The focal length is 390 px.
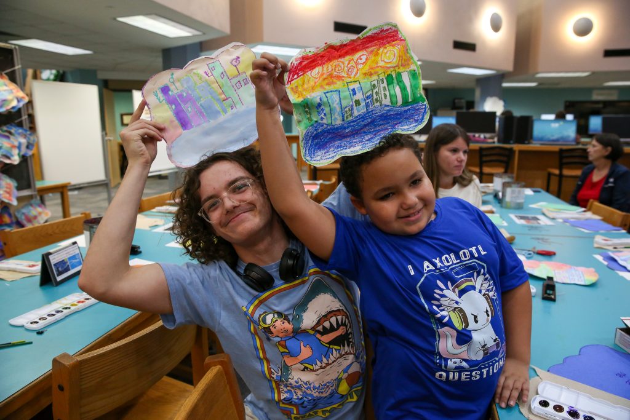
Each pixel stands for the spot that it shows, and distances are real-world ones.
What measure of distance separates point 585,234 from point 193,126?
2.51 metres

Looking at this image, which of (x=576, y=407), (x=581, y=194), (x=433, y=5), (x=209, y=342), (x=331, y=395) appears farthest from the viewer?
(x=433, y=5)

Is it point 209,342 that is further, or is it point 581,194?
point 581,194

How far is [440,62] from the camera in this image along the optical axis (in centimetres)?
812

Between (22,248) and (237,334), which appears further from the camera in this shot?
(22,248)

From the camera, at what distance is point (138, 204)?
1028 mm

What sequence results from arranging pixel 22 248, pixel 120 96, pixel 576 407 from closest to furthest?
pixel 576 407
pixel 22 248
pixel 120 96

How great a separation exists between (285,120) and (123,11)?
797 centimetres

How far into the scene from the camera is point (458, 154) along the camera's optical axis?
2.48m

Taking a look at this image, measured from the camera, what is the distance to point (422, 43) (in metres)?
7.73

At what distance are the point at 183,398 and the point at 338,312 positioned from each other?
78 cm

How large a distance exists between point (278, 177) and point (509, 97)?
16556 mm

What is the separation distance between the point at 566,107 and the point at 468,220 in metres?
16.0

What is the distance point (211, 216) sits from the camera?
107cm

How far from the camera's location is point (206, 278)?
1082 mm

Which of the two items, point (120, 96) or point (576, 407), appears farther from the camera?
point (120, 96)

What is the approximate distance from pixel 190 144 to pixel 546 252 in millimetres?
1912

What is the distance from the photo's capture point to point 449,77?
10758mm

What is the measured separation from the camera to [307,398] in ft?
3.44

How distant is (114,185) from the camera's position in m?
10.1

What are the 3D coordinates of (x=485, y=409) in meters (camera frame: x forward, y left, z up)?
(0.97, -0.42, -0.50)

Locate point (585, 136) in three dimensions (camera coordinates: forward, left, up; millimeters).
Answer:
(8359, -5798, 1570)

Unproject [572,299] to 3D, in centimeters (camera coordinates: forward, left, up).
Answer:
(154, -102, -35)
